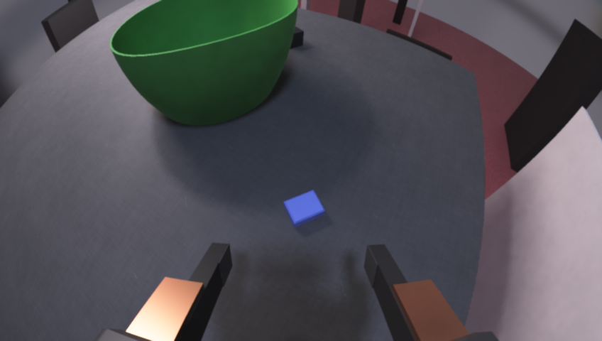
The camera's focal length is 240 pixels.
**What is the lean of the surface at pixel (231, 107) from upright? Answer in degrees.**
20 degrees

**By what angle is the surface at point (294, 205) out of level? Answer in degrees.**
0 degrees

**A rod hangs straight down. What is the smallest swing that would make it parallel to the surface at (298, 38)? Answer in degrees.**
0 degrees

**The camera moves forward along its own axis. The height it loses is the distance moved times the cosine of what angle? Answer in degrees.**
33 degrees

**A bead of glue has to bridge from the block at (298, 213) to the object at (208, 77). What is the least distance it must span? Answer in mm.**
121 mm

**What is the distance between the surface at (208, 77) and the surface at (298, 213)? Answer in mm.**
149 mm

